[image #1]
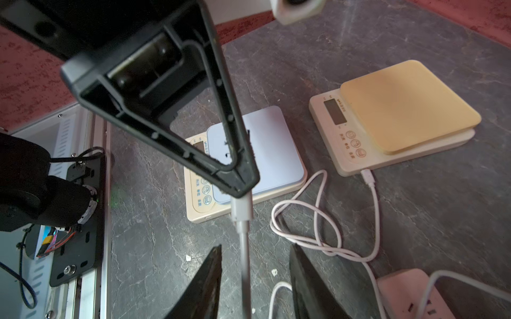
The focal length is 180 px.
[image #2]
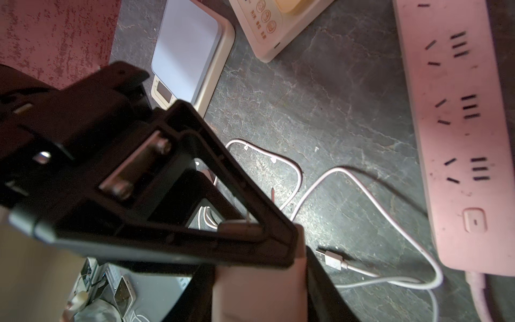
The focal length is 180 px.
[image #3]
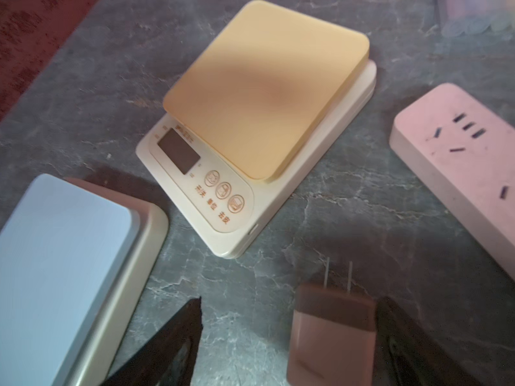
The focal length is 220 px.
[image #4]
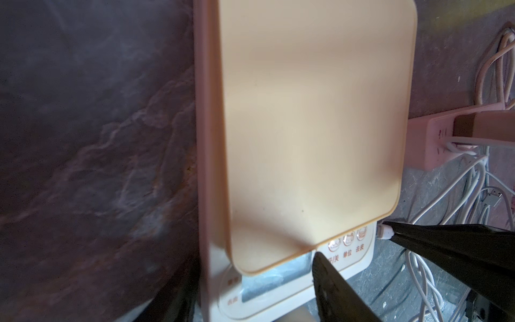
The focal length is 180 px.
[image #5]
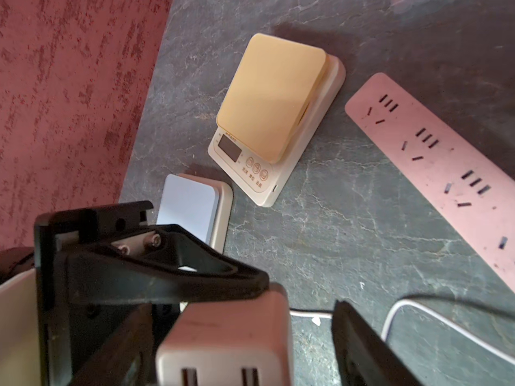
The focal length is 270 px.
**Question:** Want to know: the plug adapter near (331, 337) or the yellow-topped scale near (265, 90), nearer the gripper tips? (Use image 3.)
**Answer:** The plug adapter — that one's closer.

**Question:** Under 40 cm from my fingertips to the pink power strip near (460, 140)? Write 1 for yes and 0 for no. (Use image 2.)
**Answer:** 1

